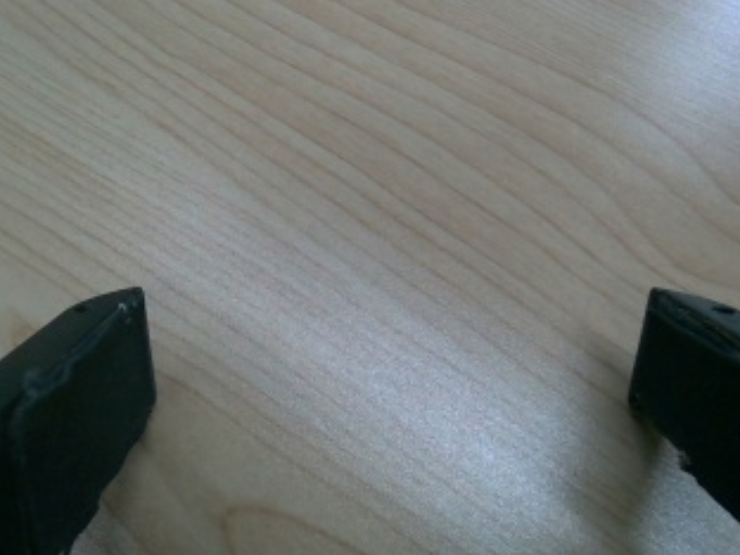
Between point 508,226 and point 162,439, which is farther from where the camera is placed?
point 508,226

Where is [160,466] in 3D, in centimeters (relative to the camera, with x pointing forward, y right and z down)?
(9.1, -3.8, 3.4)

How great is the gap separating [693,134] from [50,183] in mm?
158

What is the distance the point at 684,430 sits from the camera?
77mm

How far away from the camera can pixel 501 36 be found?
147 mm

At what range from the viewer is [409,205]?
11.9 centimetres

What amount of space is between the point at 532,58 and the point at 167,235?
0.107 metres

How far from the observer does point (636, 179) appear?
125 mm

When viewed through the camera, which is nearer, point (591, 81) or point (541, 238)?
point (541, 238)

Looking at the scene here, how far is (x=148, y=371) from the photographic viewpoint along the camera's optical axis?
8.3cm

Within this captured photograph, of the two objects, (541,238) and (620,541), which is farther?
(541,238)

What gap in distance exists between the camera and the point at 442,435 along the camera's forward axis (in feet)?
0.316

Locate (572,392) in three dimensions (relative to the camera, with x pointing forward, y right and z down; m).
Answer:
(0.101, 0.039, 0.022)

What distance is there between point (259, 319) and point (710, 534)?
9.0 centimetres

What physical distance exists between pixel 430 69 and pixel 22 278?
0.367ft

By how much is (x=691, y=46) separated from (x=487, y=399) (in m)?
0.120

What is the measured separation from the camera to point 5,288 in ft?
0.347

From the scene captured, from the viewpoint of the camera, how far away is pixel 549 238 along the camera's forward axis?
11.6 centimetres

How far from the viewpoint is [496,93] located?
0.136 meters

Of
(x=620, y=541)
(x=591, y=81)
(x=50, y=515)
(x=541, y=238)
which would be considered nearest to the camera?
(x=50, y=515)

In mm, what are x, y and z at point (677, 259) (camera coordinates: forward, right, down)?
(115, 67, -4)

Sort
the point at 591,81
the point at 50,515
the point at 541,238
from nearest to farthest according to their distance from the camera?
the point at 50,515 → the point at 541,238 → the point at 591,81

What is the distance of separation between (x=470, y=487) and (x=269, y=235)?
6.5cm
